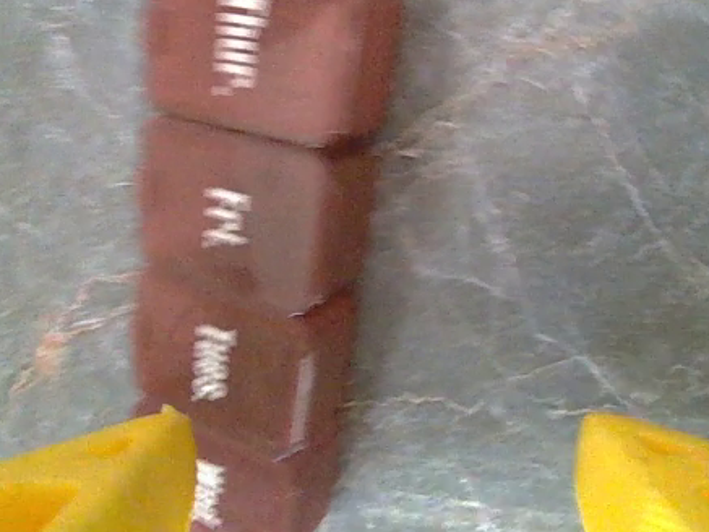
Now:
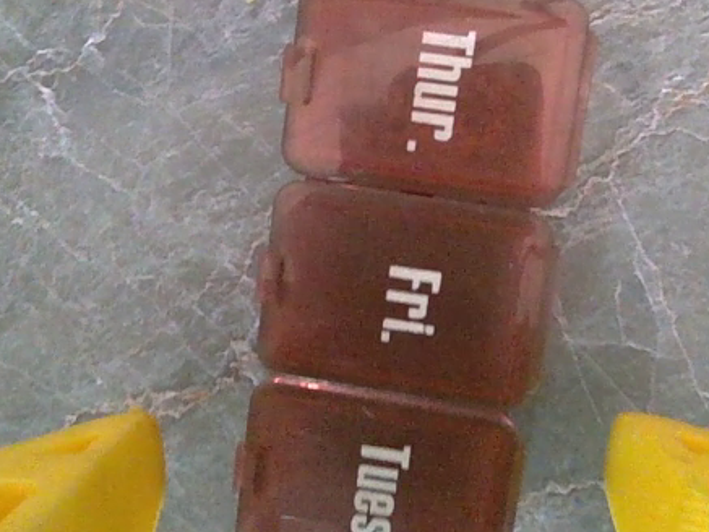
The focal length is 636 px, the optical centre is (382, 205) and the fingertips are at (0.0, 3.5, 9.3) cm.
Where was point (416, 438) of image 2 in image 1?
[238, 321]
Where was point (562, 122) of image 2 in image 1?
[337, 76]
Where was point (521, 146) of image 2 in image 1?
[302, 95]
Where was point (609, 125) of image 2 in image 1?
[453, 72]
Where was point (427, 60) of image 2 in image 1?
[236, 21]
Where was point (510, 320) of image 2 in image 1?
[302, 238]
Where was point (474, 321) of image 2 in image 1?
[276, 237]
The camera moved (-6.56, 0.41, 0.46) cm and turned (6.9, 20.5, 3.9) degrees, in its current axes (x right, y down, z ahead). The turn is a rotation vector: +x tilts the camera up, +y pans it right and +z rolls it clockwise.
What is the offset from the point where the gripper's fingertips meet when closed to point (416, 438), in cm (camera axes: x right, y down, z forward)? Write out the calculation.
In image 1: (238, 321)
Lens distortion: small
With the camera's turn undone = (238, 321) rotated by (-6.9, -20.5, -3.9) degrees = (-32, 450)
Shift in x = -32 − 416 = -448 px
Pixels from centre = -32 − 382 = -414 px
Depth = (focal length × move right − pixels from centre × move ahead) / shift = (636 × (-6.56) − (-414) × 0.46) / (-448) = (-4172.16 − (-190.44)) / (-448) = -3981.72 / (-448) = 8.9 cm
Right of the camera = (x − centre x) × depth / focal length = (416 − 382) × 8.9 / 636 = 0.5 cm
Down from the camera = (y − centre y) × depth / focal length = (438 − 205) × 8.9 / 636 = 3.3 cm
From the fingertips = (right, down, depth) − fingertips = (0.5, 3.3, 8.9) − (0.0, 3.5, 9.3) = (0.5, -0.2, -0.4) cm
Is that point where the fingertips would close? yes
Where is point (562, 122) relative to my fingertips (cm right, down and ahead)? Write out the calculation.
In image 1: (337, 76)
Lens distortion: small
With the camera's turn undone = (337, 76) rotated by (-6.9, -20.5, -3.9) degrees = (87, 158)
Shift in x = 87 − 562 = -475 px
Pixels from centre = 87 − 382 = -295 px
Depth = (focal length × move right − pixels from centre × move ahead) / shift = (636 × (-6.56) − (-295) × 0.46) / (-475) = (-4172.16 − (-135.7)) / (-475) = -4036.46 / (-475) = 8.5 cm
Right of the camera = (x − centre x) × depth / focal length = (562 − 382) × 8.5 / 636 = 2.4 cm
Down from the camera = (y − centre y) × depth / focal length = (122 − 205) × 8.5 / 636 = -1.1 cm
From the fingertips = (right, down, depth) − fingertips = (2.4, -1.1, 8.5) − (0.0, 3.5, 9.3) = (2.4, -4.6, -0.8) cm
Is that point where the fingertips would close? no
